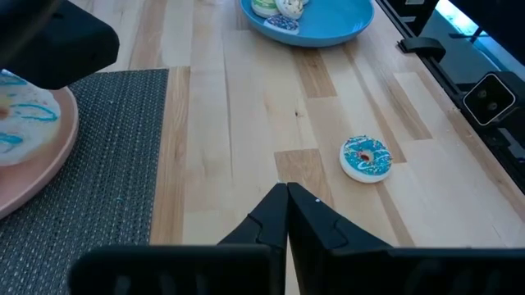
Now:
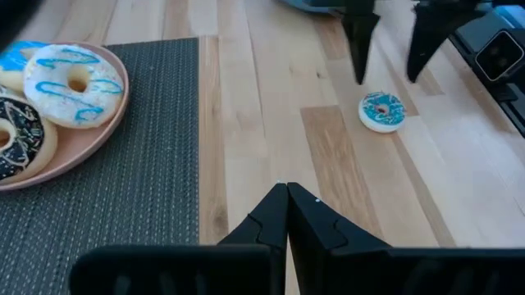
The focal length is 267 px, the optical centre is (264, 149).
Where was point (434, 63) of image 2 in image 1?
[420, 103]
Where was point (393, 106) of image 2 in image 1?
[378, 154]
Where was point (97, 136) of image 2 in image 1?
[33, 179]
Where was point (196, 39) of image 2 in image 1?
[166, 71]
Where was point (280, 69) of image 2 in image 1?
[255, 106]
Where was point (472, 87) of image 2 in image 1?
[462, 130]
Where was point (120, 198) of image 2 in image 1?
[49, 264]
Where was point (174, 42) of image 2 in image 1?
[141, 73]
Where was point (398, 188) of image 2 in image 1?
hidden
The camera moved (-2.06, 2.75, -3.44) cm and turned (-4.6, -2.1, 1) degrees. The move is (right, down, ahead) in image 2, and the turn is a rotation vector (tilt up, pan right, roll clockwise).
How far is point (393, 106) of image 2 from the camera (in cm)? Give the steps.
Match in image 1: (378, 154)
Lens distortion: small
Without the rotation = (378, 154) rotated by (4.6, 2.1, -1) degrees = (390, 130)
Disparity in y = 130 - 106 = 24 px
Pixels from centre = 130 - 149 = -19 px
Depth = (focal length * move down - pixels from centre * move ahead) / disparity = (267 * 2.75 - (-19) * (-3.44)) / 24 = (734.25 - 65.36) / 24 = 668.89 / 24 = 27.9 cm
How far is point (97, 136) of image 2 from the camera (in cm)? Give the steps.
Match in image 1: (33, 179)
Lens distortion: small
Without the rotation = (33, 179) rotated by (4.6, 2.1, -1) degrees = (51, 161)
Disparity in x = 51 - 97 = -46 px
Pixels from centre = 51 - 264 = -213 px
Depth = (focal length * move right - pixels from centre * move ahead) / disparity = (267 * (-2.06) - (-213) * (-3.44)) / (-46) = (-550.02 - 732.72) / (-46) = -1282.74 / (-46) = 27.9 cm
